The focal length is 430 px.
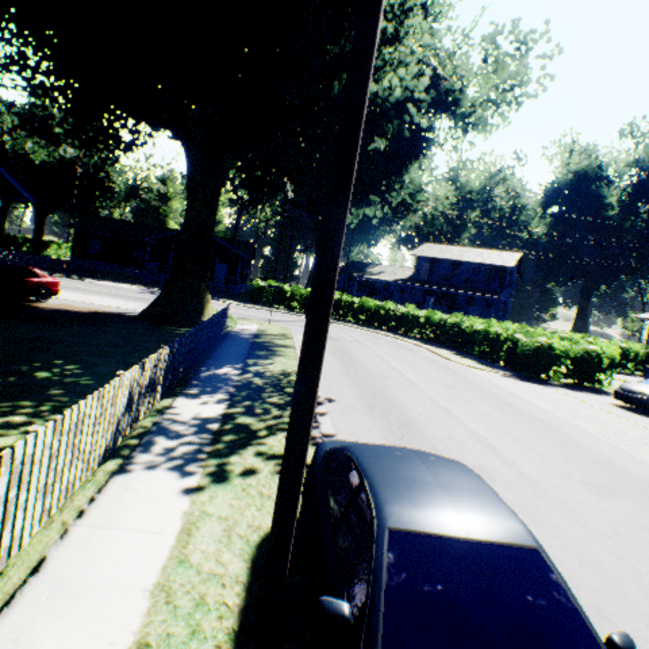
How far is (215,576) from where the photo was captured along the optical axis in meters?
4.63

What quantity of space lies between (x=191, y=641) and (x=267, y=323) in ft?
75.0

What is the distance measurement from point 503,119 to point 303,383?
75.1 feet

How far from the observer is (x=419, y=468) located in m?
4.34

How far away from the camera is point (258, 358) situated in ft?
51.6

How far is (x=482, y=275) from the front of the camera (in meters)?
47.8

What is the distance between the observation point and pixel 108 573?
4.40 meters

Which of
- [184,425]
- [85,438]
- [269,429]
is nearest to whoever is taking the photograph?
[85,438]

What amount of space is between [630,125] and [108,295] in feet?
270

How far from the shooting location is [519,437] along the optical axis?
470 inches

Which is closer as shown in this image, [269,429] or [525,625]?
[525,625]

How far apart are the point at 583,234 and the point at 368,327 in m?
59.2

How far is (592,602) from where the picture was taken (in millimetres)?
5533

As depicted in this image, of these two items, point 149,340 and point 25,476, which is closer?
point 25,476

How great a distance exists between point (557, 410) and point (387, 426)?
8.73m

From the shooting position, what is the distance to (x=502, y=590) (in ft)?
10.3

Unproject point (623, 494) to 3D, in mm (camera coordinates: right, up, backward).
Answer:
(6122, -3440, -9248)

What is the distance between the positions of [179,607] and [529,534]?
316 cm

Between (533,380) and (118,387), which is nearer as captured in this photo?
(118,387)

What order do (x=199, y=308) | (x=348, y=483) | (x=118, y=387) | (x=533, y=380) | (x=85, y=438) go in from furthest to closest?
(x=533, y=380) > (x=199, y=308) > (x=118, y=387) > (x=85, y=438) > (x=348, y=483)

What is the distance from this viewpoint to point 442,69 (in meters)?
20.7

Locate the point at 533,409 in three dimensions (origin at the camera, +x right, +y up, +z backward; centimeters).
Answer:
(740, -295, -1575)

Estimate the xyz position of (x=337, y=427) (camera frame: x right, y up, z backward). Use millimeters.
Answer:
(288, -2358, -10193)
